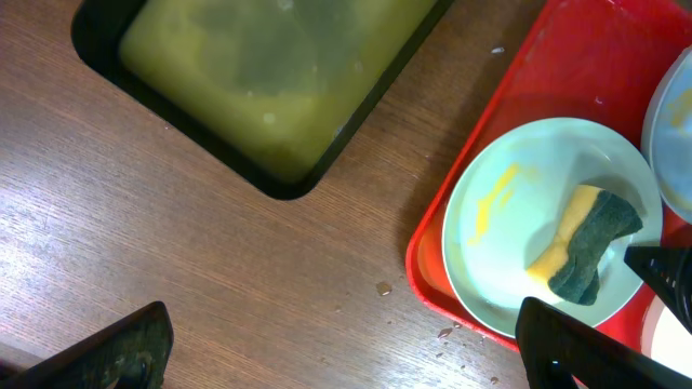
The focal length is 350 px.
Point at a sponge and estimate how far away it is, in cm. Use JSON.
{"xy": [601, 219], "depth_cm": 27.8}
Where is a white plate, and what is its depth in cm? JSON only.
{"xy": [566, 151], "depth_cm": 29.5}
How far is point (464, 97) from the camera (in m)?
0.286
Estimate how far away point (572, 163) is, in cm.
29.7
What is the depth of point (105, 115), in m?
0.268
